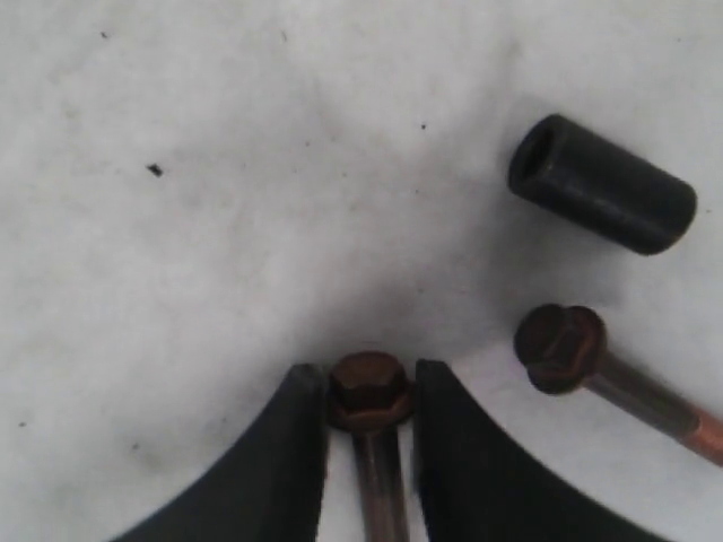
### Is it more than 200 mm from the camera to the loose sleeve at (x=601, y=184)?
No

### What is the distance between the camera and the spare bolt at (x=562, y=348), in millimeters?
133

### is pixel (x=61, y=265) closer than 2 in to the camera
No

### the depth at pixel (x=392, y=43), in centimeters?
12.8

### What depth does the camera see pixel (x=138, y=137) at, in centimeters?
12.3

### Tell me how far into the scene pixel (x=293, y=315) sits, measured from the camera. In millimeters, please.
138

